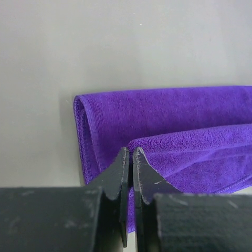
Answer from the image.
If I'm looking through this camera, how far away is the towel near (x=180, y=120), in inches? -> about 9.3 in
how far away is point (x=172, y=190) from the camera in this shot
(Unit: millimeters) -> about 76 mm
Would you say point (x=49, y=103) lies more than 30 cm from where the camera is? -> no
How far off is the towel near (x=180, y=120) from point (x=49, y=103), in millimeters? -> about 141 mm
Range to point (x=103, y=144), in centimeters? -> about 19.2 cm
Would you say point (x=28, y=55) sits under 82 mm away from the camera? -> no
